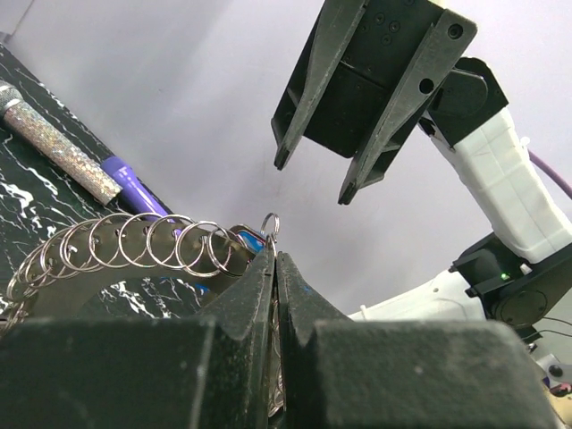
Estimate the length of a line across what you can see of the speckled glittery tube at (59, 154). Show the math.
Real span: about 3.7 cm
Edge pixels: (53, 161), (70, 142)
Span in the image = sqrt((70 - 53)^2 + (161 - 142)^2) = 25 px
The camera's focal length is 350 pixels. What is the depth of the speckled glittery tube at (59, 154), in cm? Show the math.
Distance = focal length * real span / span in the image = 350 * 3.7 / 25 = 51.8 cm
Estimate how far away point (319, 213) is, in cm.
69.0
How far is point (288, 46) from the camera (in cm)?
61.3
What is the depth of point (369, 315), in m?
0.460
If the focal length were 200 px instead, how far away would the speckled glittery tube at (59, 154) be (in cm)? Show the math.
Distance = focal length * real span / span in the image = 200 * 3.7 / 25 = 29.6 cm
